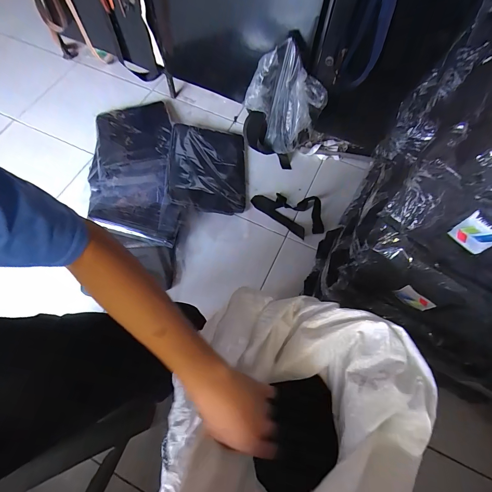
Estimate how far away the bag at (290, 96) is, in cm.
92.1
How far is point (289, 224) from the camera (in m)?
1.017
